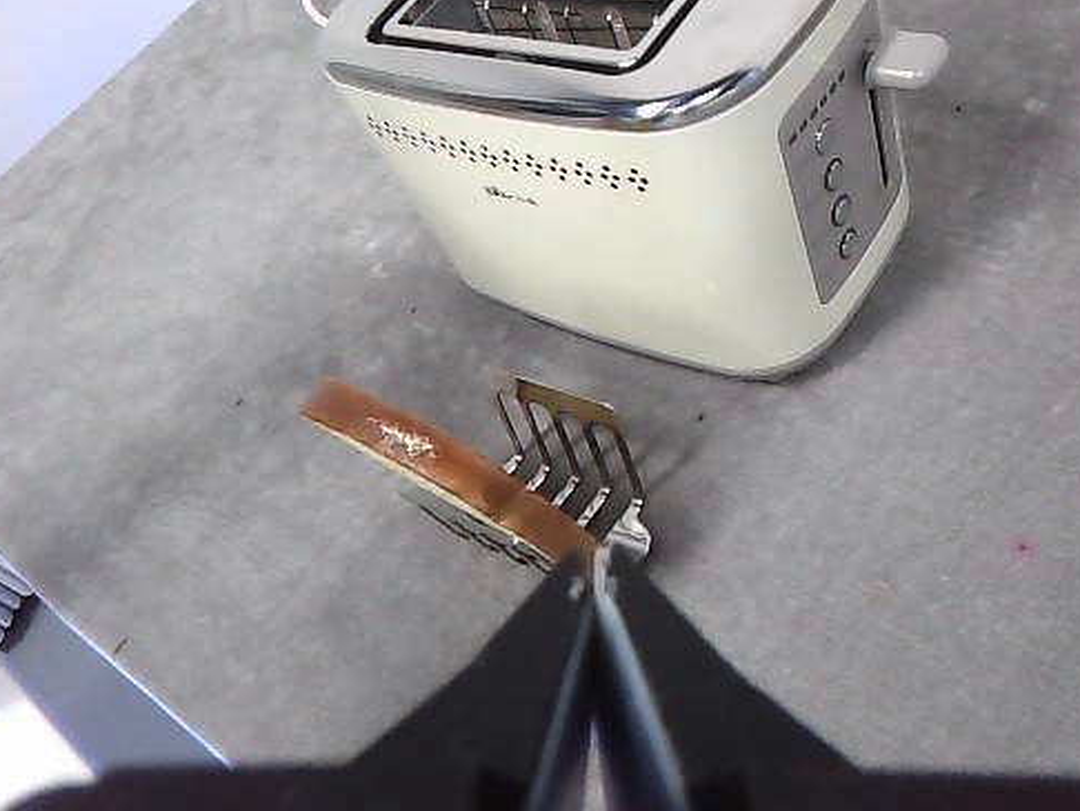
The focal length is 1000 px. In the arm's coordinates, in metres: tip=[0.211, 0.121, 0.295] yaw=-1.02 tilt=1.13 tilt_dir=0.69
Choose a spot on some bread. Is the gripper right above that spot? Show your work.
Bread: at (425, 458)
Where the gripper would land: below the image
Offset right in the image: about -0.103 m
Offset up in the image: about 0.153 m
Image right, in the arm's axes = (cos(yaw), sin(yaw)) = (cos(-1.02), sin(-1.02)) = (0.523, -0.852)
Image up, in the arm's axes = (-sin(yaw), cos(yaw)) = (0.852, 0.523)
Move = offset right * image right + offset up * image up = -0.103 * (0.523, -0.852) + 0.153 * (0.852, 0.523) = (0.076, 0.168) m
Goal = tip + move = (0.211, 0.121) + (0.076, 0.168) = (0.287, 0.289) m
Distance to move = sqrt(0.076^2 + 0.168^2) = 0.184 m
Lined up (within 0.02 m)? 0.184 >= 0.02, so no
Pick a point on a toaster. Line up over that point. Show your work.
Toaster: at (623, 185)
Where the gripper would land: below the image
Offset right in the image: about -0.028 m
Offset up in the image: about 0.265 m
Image right, in the arm's axes = (cos(yaw), sin(yaw)) = (cos(-1.02), sin(-1.02)) = (0.523, -0.852)
Image up, in the arm's axes = (-sin(yaw), cos(yaw)) = (0.852, 0.523)
Move = offset right * image right + offset up * image up = -0.028 * (0.523, -0.852) + 0.265 * (0.852, 0.523) = (0.211, 0.162) m
Goal = tip + move = (0.211, 0.121) + (0.211, 0.162) = (0.422, 0.283) m
Distance to move = sqrt(0.211^2 + 0.162^2) = 0.266 m
Lined up already (within 0.02 m)? 0.266 >= 0.02, so no
